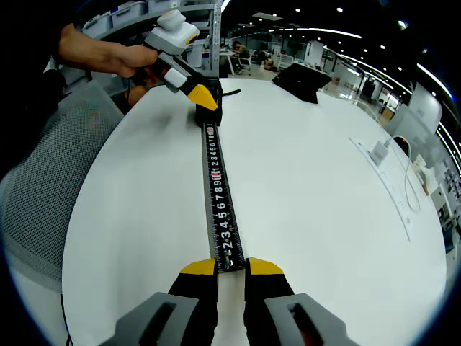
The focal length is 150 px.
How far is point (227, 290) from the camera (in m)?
0.111
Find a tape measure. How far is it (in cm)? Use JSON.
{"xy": [225, 238], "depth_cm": 12.3}
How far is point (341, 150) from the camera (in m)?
0.257
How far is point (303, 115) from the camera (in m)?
0.335
